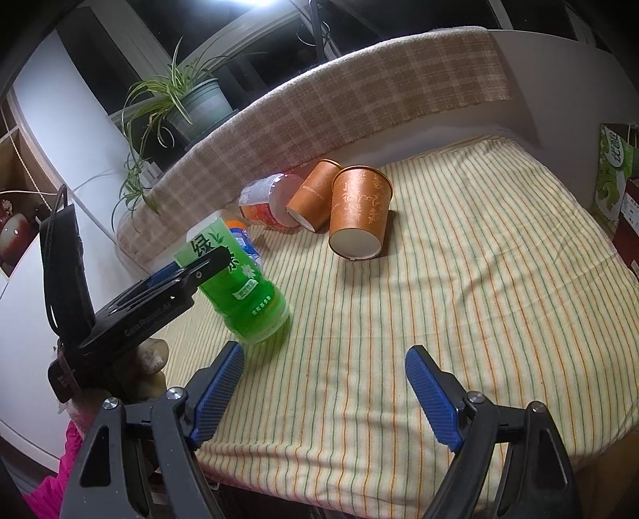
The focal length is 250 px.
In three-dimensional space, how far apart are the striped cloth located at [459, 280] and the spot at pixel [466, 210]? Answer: ~9.2 cm.
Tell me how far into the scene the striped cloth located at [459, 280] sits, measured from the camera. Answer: ~18.5 cm.
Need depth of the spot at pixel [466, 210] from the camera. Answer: ~22.4 cm.
